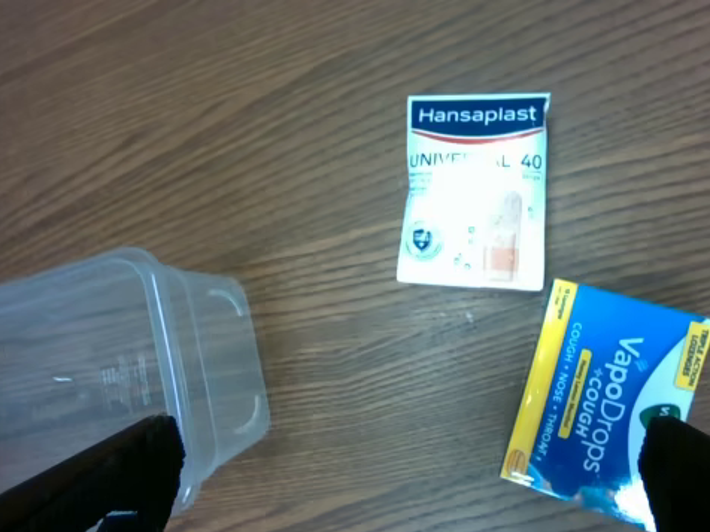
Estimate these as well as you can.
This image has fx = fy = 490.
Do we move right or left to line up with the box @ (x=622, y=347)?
right
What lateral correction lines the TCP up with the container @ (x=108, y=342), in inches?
left 8.6 inches
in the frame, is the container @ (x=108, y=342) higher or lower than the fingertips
higher
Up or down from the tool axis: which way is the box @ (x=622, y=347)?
down
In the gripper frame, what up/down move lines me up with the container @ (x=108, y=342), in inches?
down 5.0 inches
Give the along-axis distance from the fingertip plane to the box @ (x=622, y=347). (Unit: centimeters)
13.6 centimeters
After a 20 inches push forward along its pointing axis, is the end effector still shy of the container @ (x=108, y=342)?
no
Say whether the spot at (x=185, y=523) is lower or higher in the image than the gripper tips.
lower
